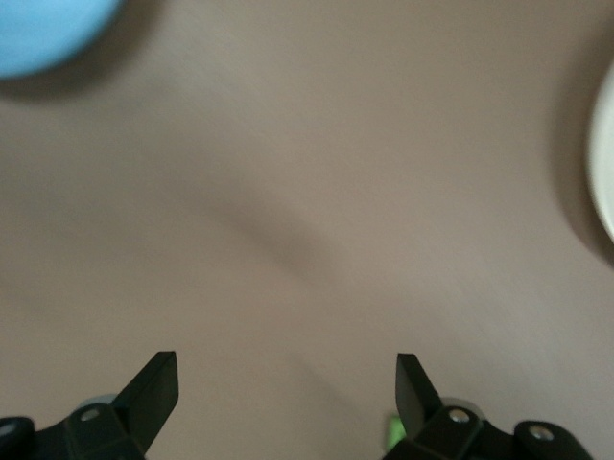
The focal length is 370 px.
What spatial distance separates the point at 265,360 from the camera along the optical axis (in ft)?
0.860

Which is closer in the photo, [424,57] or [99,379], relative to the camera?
[424,57]

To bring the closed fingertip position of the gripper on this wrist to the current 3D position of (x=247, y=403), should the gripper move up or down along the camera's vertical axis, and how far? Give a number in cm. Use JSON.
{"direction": "down", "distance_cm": 6.0}

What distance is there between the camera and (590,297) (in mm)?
248

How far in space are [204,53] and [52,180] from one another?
0.446 ft

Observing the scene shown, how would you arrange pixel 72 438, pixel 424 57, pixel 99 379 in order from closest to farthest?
pixel 72 438 < pixel 424 57 < pixel 99 379

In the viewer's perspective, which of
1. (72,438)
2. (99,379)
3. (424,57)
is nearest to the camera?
(72,438)

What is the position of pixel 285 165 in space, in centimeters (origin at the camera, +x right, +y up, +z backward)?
(-1.6, 4.6, -24.6)

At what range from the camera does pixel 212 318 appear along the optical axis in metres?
0.260

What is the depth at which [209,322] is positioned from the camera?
0.261m

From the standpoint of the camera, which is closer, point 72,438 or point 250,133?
point 72,438

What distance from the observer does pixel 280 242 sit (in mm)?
252

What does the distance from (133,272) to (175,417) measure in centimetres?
11.0

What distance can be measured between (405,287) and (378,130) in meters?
0.106

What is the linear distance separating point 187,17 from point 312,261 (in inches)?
7.02

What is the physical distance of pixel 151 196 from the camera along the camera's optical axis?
9.92 inches

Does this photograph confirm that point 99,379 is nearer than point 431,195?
No

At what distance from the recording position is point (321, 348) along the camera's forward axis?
260mm

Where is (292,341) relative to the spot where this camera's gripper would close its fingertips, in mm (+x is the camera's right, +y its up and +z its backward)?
(-2, -13, -96)

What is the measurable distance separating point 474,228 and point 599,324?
0.355ft

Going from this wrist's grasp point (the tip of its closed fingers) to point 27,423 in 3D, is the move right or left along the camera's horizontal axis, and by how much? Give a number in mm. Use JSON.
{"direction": "left", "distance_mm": 66}

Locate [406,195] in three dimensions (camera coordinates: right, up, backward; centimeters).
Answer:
(6.3, 2.6, -24.5)

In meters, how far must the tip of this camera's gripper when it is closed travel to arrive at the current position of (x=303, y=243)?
0.104

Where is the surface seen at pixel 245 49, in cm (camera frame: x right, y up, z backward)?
(-4.2, 12.0, -23.9)

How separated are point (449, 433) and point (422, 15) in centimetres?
23.7

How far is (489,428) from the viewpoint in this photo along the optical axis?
0.343ft

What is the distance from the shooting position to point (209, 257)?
0.255 meters
